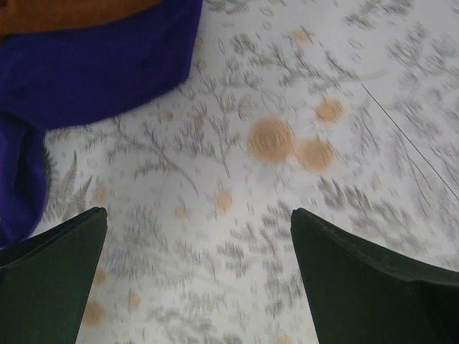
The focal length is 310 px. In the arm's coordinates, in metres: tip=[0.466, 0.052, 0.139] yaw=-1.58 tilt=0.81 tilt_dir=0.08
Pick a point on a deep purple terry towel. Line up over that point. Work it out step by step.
Deep purple terry towel: pixel (74, 77)
Where the gripper would land: (214, 187)
Error right in the picture: about -0.120 m
Error up in the picture: about 0.097 m
Picture right, in the arm's axes = (cos(yaw), sin(yaw)) = (cos(-1.58), sin(-1.58)) = (-0.009, -1.000)
Picture up, in the arm's axes = (-sin(yaw), cos(yaw)) = (1.000, -0.009)
Move = error right * picture right + error up * picture up = -0.120 * (-0.009, -1.000) + 0.097 * (1.000, -0.009) = (0.098, 0.119) m
Goal = tip + move = (0.466, 0.052) + (0.098, 0.119) = (0.564, 0.171) m
Distance to move = sqrt(0.098^2 + 0.119^2) = 0.154 m
Already lined up (within 0.02 m)? 0.154 >= 0.02, so no
